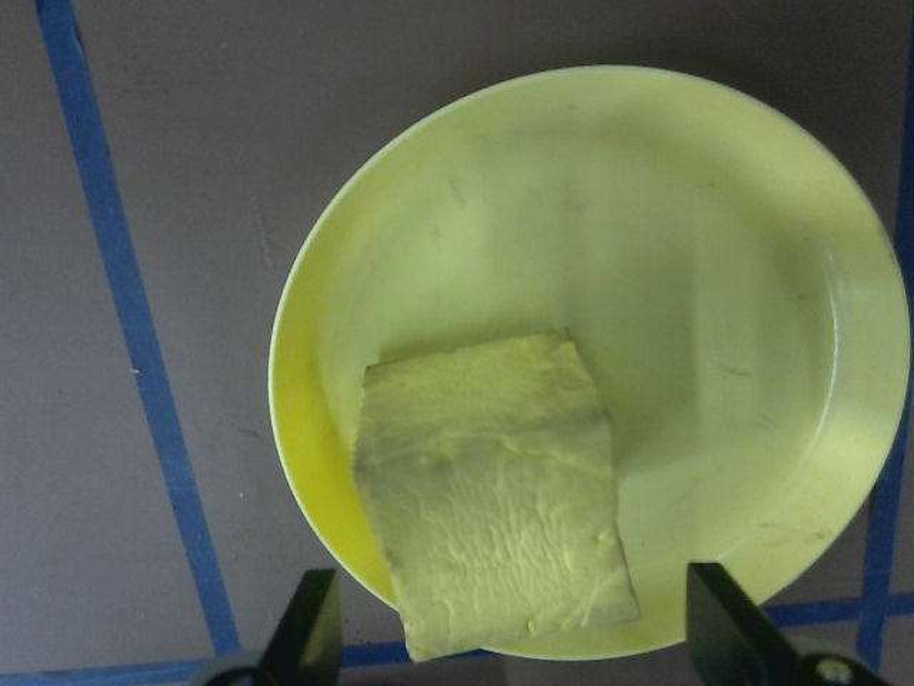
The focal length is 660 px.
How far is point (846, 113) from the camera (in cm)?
18.7
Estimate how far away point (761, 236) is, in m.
0.191
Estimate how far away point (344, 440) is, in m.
0.208
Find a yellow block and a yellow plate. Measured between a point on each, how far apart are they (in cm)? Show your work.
Yellow block: pixel (493, 493), depth ≈ 15.7 cm
Yellow plate: pixel (743, 313), depth ≈ 20.0 cm
Offset in the image plane ≈ 9.0 cm
Depth offset = 20.0 - 15.7 = 4.3 cm
Straight-line distance = √(offset in the image plane² + depth offset²) = √(9.0² + 4.3²) = 10.0 cm
